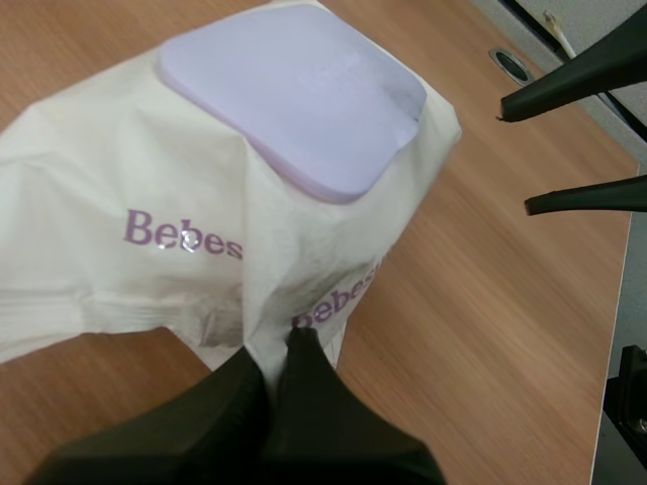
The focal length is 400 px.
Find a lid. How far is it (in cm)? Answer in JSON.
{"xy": [325, 105], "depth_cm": 13.2}
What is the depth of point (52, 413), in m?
0.11
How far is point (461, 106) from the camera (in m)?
0.36
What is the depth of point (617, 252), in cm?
35.9
